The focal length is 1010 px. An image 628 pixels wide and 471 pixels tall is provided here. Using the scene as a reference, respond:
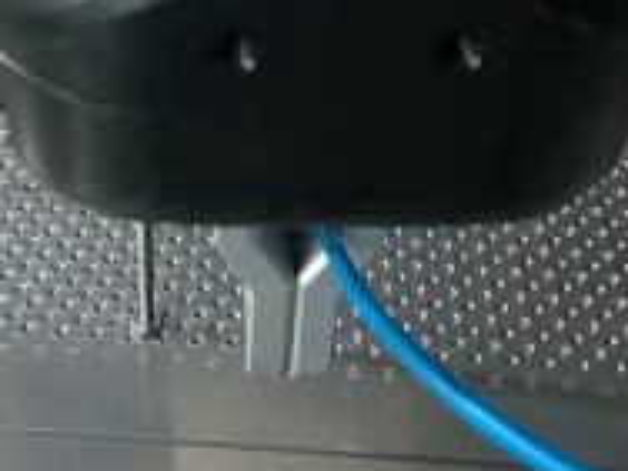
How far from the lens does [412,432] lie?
552 mm

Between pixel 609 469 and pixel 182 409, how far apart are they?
22.8 cm

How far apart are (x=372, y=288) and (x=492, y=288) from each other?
7.3 cm

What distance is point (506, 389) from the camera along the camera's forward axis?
58.0cm

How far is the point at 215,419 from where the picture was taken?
21.47 inches

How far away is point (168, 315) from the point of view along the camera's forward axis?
1.949 ft

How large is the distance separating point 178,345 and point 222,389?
3.9cm

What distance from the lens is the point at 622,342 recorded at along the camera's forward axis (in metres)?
0.61

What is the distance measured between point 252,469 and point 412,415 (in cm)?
9.5

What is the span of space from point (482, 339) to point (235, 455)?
16.7cm

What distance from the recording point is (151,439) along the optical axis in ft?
1.75

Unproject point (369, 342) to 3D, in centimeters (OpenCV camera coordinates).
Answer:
(3.2, 6.2, 59.4)

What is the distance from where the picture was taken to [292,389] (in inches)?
22.26

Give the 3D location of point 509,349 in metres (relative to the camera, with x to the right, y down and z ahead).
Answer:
(0.113, 0.066, 0.602)

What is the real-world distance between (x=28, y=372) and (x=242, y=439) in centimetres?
12.7

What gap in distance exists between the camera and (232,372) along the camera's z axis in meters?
0.57

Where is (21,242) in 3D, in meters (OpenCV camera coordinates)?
(-0.182, 0.004, 0.621)

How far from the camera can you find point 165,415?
0.54 meters
